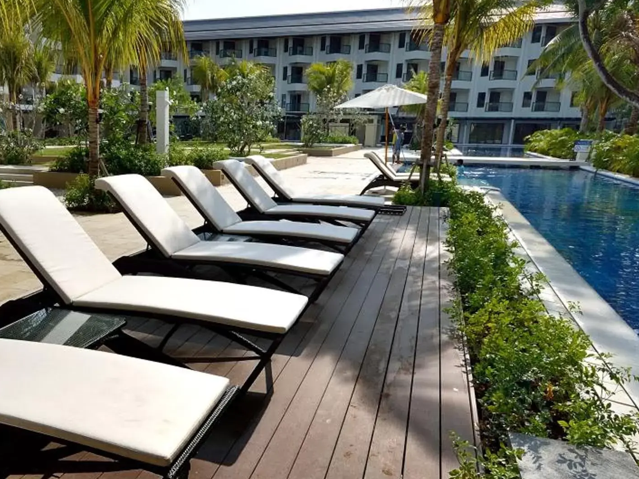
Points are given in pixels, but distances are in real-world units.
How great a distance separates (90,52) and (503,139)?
150 ft

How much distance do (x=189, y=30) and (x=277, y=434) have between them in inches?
2101

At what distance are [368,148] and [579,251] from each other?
86.7ft

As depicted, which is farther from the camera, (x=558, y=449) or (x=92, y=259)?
(x=92, y=259)

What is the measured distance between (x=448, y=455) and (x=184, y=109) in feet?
67.1

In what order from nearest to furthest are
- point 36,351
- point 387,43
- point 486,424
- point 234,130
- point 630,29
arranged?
point 36,351 < point 486,424 < point 234,130 < point 630,29 < point 387,43

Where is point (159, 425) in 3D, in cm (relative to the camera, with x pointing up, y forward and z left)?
(-61, 186, 52)

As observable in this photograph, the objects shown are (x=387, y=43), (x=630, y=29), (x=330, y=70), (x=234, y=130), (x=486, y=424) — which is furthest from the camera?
(x=387, y=43)

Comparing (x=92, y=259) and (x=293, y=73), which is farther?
(x=293, y=73)

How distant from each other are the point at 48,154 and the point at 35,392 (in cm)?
1790

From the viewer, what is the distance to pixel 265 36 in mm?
50781

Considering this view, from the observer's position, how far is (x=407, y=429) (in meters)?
2.94

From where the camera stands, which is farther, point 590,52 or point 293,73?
point 293,73

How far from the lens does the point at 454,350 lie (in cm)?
405

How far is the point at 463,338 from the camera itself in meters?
4.26

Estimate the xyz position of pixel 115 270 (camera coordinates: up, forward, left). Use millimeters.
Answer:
(-203, 3812, 1376)

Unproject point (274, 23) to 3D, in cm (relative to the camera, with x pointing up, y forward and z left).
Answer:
(1822, 5163, 424)

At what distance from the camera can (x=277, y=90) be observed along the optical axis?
5070cm

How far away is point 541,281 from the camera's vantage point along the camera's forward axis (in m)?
6.03

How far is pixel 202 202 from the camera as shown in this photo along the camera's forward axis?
5.66m

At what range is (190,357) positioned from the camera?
3.54 m

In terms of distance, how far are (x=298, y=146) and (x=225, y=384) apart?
26570mm

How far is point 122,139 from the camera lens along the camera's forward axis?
14.1 metres
